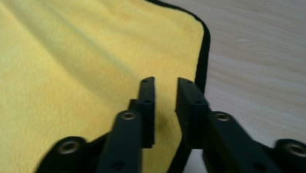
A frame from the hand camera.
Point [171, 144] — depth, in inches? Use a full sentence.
Measured from the camera, point [171, 144] is 3.7 inches away.

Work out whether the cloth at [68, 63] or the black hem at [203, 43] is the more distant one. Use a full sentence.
When the cloth at [68, 63] and the black hem at [203, 43] are compared by camera distance, the farther is the black hem.

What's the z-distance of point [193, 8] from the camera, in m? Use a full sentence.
Measured from the camera, point [193, 8] is 0.215 metres away.

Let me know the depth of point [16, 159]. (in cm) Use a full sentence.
The depth of point [16, 159] is 10.8 centimetres.

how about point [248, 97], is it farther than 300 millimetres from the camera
no

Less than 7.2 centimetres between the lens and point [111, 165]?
yes

